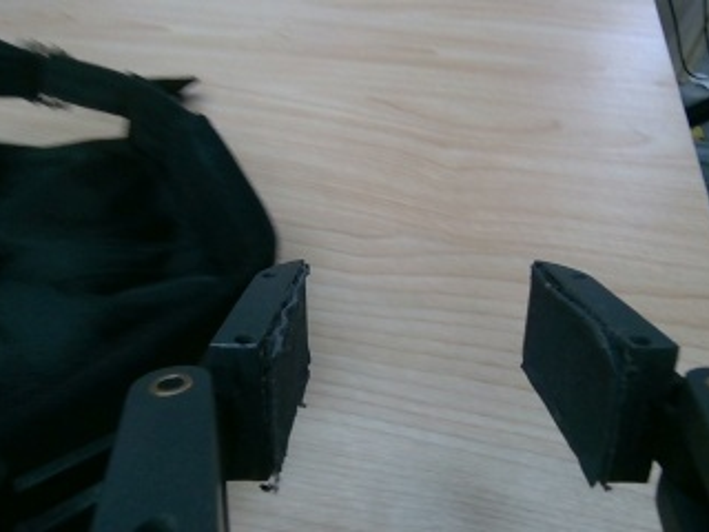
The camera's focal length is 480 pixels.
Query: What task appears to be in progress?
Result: Possibly handling a black fabric item
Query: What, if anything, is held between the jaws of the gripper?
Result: Nothing is held between the gripper's open jaws.
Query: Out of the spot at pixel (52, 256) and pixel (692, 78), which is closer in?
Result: I'd say the spot at pixel (52, 256).
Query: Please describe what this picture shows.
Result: The picture shows the two dark jaws of a gripper above a light wood-grain surface, with a black fabric item that has a strap-like band on the left.
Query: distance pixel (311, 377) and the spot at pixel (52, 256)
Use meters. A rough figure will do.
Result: The distance is about 0.10 meters.
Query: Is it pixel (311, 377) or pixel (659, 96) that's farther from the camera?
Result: Pixel (659, 96) is deeper.
